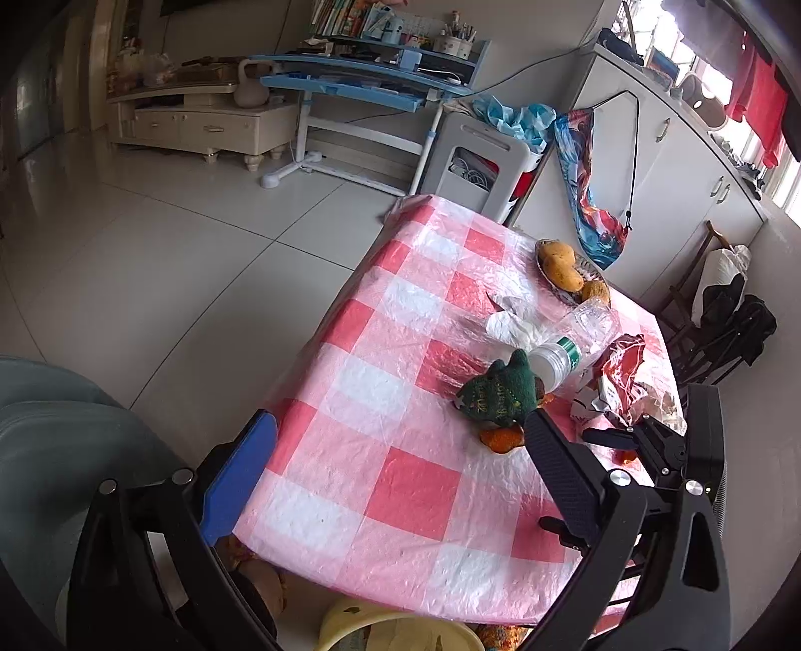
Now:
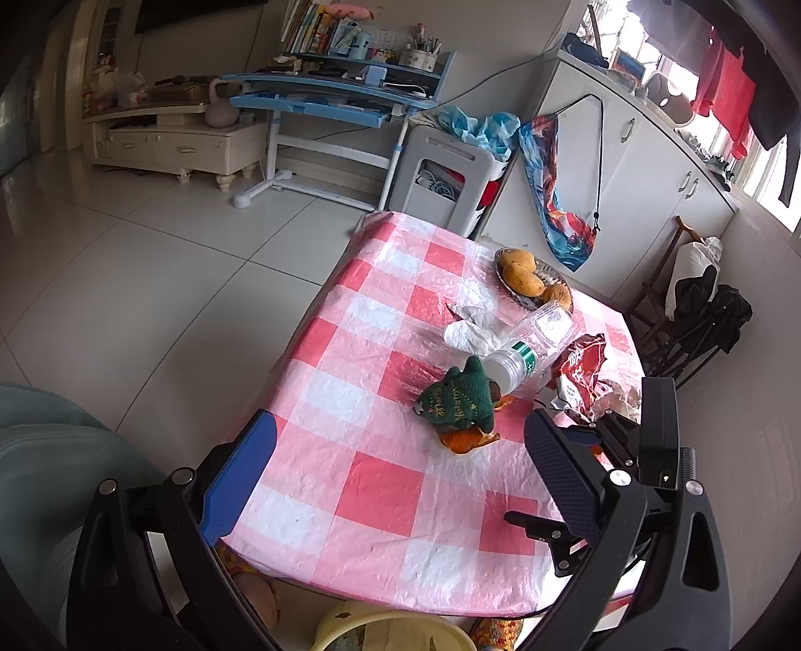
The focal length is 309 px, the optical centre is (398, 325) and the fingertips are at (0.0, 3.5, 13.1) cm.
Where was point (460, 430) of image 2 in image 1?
[502, 428]
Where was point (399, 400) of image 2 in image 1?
[438, 393]
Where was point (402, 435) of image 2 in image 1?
[440, 430]
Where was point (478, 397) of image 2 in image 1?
[523, 393]
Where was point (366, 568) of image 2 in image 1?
[393, 573]
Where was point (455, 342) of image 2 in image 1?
[497, 333]
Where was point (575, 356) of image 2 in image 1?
[616, 356]
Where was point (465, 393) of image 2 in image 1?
[510, 389]
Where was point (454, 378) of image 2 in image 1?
[498, 372]
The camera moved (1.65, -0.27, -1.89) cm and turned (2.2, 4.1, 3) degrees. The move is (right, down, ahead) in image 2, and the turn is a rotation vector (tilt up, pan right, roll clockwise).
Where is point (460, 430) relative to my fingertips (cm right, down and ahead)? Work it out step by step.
In image 1: (502, 428)
Lens distortion: too large to triangulate
Estimated depth ≈ 23.7 cm
Right of the camera ≈ 5.1 cm
Down from the camera ≈ 8.6 cm
From the fingertips = (right, down, depth) − fingertips = (5.1, 8.6, 23.7) − (0.0, 3.5, 13.1) = (5.1, 5.1, 10.6) cm
Between the fingers? no
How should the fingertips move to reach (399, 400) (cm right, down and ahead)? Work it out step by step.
In image 1: (438, 393)
Lens distortion: small
Corrected for the turn = (438, 393) rotated by (-2.2, -4.1, -3) degrees = (420, 403)
Shift in x = 420 − 399 = 21 px
Pixels from centre = 420 − 398 = 22 px
Depth = (focal length × move right − pixels from centre × move ahead) ÷ shift = (309 × 1.65 − 22 × (-1.89)) ÷ 21 = (509.85 − (-41.58)) ÷ 21 = 551.43 ÷ 21 = 26.3 cm
Right of the camera ≈ 0.1 cm
Down from the camera ≈ 6.6 cm
From the fingertips = (right, down, depth) − fingertips = (0.1, 6.6, 26.3) − (0.0, 3.5, 13.1) = (0.1, 3.1, 13.2) cm
Between the fingers? no
